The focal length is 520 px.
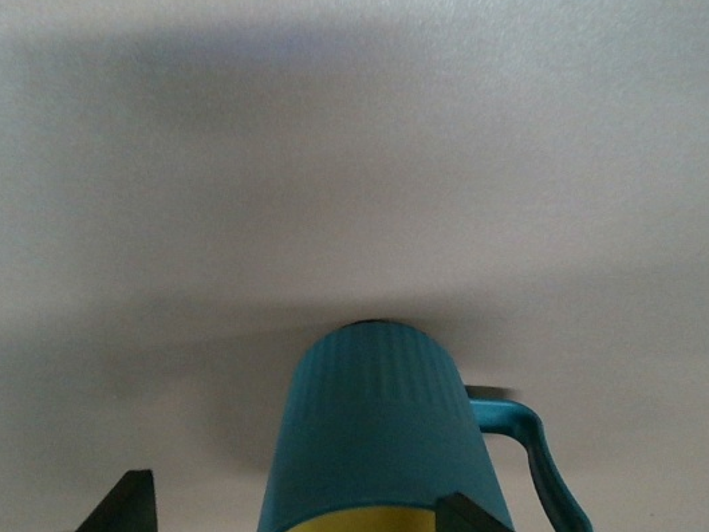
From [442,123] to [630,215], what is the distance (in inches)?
3.06

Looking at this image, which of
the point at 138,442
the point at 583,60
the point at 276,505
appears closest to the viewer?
the point at 276,505

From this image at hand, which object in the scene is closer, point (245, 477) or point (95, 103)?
point (95, 103)

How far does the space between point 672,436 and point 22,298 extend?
28.9 centimetres

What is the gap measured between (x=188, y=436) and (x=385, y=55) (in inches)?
7.21

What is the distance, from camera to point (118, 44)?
6.65 inches

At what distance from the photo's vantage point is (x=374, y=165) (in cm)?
18.5

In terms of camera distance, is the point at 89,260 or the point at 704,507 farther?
the point at 704,507

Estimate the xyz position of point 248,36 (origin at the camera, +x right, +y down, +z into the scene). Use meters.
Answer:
(-0.034, -0.074, 0.168)

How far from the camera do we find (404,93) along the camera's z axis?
17.5 centimetres

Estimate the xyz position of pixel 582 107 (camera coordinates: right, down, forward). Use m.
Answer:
(0.076, -0.053, 0.177)

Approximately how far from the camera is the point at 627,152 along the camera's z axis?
0.601ft

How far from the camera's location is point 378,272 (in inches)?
7.94

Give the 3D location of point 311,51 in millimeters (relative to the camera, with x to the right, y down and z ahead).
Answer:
(-14, -69, 170)

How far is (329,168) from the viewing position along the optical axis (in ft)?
0.608

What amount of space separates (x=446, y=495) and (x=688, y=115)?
0.485 ft

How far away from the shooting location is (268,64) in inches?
6.76

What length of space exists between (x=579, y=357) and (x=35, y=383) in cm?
23.7

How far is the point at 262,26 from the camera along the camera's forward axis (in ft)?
0.548

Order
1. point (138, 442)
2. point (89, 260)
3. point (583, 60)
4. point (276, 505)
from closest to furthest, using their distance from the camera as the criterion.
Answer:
point (276, 505) < point (583, 60) < point (89, 260) < point (138, 442)

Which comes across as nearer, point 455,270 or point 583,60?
point 583,60

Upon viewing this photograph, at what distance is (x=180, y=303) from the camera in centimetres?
20.8

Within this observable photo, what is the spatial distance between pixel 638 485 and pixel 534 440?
0.256 feet
